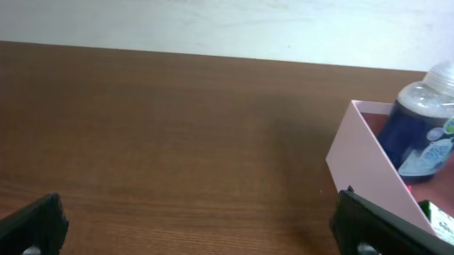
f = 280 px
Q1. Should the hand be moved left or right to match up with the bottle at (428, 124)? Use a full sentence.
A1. Compared with the jaws, the bottle at (428, 124) is off to the right.

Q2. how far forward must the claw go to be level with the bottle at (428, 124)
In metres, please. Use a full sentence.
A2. Depth-wise, along the approach, the bottle at (428, 124) lies in front of the fingers by 0.155 m.

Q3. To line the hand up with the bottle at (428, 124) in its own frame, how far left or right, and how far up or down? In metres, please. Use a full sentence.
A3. Aligning the claw with the bottle at (428, 124) in gripper coordinates takes 0.212 m to the right and 0.054 m down.

